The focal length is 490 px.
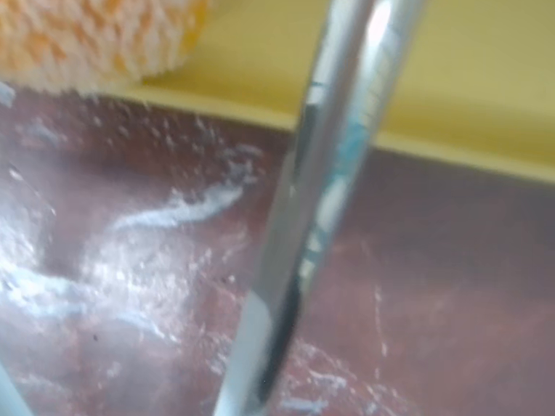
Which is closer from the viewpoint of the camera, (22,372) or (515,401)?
(22,372)

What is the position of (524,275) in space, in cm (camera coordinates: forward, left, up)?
(14.3, -6.0, -1.5)

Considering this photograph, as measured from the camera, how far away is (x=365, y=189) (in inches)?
4.95

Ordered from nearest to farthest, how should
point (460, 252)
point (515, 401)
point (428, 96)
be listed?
point (428, 96)
point (460, 252)
point (515, 401)

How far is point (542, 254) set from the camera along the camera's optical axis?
0.464ft

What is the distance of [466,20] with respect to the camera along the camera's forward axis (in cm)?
11.2

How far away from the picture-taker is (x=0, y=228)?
0.111 m

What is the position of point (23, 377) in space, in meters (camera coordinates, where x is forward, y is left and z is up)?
(0.128, 0.072, -0.045)

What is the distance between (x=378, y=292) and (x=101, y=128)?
3.18 inches

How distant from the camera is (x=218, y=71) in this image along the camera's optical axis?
3.98 inches

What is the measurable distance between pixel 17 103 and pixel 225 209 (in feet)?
0.180

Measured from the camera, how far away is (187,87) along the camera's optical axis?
3.72 inches

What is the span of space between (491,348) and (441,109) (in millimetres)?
67

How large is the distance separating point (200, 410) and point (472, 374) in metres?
0.075

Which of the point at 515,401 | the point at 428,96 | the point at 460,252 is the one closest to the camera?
the point at 428,96

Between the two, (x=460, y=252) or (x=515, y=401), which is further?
(x=515, y=401)

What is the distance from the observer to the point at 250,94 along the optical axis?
0.100 meters

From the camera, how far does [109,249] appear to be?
4.67 inches

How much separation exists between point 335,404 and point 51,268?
0.087 m

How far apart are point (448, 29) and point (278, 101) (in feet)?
0.127

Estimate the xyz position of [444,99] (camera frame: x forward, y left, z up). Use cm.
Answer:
(11.7, -3.4, 2.2)

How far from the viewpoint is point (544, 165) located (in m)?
0.116
